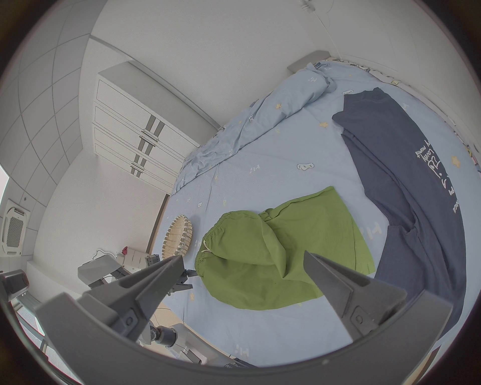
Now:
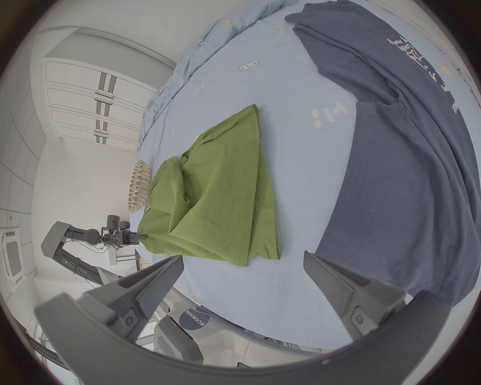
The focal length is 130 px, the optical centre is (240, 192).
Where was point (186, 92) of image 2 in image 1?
[237, 165]
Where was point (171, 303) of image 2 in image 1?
[205, 357]
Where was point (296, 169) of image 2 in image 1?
hidden
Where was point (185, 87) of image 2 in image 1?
[235, 158]
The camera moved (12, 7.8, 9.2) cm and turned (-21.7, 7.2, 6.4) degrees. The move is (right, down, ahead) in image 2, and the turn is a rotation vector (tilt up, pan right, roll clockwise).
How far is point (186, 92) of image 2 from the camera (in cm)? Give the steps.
Same point in image 1: (237, 165)
Lens distortion: too large to triangulate
Estimated depth ≈ 47.0 cm
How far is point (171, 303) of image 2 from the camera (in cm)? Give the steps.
Same point in image 1: (205, 357)
Lens distortion: too large to triangulate
Estimated depth ≈ 29.6 cm
